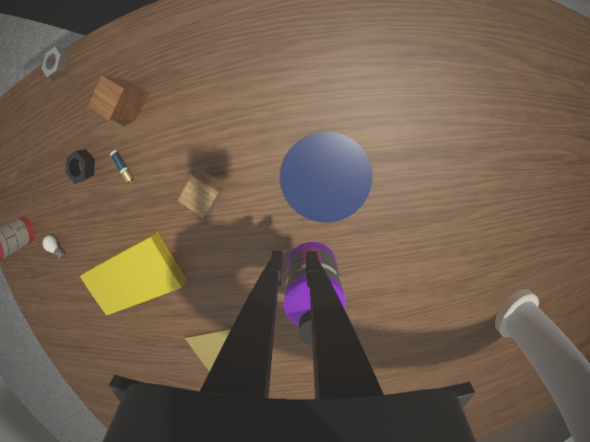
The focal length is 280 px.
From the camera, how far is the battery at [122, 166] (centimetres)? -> About 29.0 centimetres from the camera.
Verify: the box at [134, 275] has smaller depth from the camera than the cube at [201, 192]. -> No
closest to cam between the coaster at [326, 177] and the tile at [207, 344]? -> Looks like the coaster.
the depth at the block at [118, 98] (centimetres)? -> I'd estimate 22.3 centimetres.
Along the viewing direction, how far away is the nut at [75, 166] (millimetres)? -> Roughly 291 millimetres from the viewpoint.
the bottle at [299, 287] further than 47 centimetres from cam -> No
